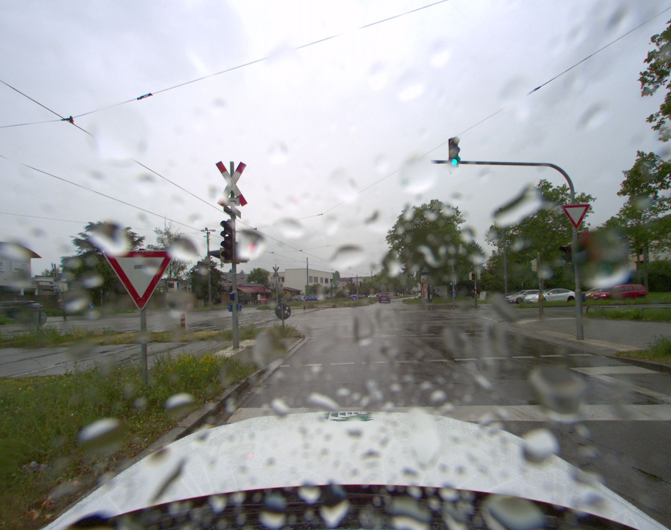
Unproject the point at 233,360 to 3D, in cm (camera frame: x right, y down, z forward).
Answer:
(-194, 181, 601)

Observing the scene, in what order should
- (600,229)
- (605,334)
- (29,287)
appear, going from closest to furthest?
1. (605,334)
2. (600,229)
3. (29,287)

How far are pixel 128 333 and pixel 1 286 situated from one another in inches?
1871

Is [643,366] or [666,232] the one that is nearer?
[643,366]

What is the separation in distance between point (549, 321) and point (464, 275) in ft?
154

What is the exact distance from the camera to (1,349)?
9889 millimetres

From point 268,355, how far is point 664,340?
8.63 meters

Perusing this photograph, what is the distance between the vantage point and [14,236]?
3.61 metres

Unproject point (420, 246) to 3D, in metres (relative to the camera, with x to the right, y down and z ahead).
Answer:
(13.29, -2.75, 50.08)

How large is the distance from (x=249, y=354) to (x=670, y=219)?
4805cm

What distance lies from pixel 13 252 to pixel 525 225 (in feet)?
226

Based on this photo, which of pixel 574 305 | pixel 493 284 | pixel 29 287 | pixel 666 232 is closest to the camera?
pixel 574 305

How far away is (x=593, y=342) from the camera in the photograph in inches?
328

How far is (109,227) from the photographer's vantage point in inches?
2857

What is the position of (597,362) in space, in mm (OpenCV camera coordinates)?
(5331, 1970, 6247)

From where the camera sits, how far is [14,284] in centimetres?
4538

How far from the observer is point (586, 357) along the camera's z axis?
681cm

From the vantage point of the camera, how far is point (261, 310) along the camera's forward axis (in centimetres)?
3574

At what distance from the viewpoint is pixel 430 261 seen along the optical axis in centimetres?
5286

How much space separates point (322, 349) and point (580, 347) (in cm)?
672

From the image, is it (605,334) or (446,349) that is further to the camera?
(605,334)

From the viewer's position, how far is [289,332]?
1109 cm

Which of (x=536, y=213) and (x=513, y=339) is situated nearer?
(x=513, y=339)
